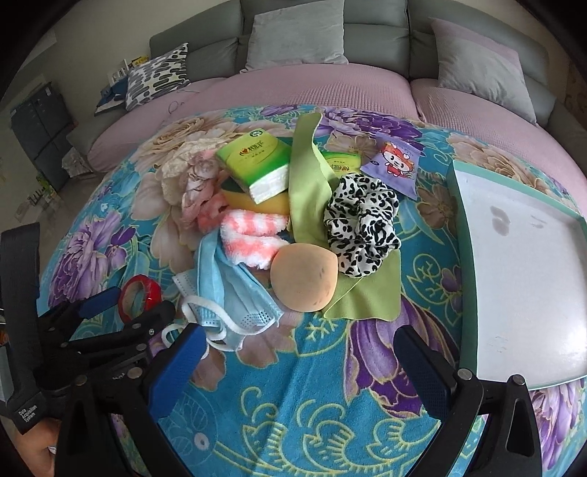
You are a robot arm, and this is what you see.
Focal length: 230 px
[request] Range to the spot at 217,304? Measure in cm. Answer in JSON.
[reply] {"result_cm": 13.4}
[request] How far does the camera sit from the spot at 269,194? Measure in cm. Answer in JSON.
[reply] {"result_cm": 15.5}
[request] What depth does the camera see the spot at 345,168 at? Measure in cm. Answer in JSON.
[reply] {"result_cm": 20.6}
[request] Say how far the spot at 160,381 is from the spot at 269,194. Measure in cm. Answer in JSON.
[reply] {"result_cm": 13.4}
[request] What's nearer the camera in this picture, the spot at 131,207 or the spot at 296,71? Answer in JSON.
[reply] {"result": "spot at 131,207"}
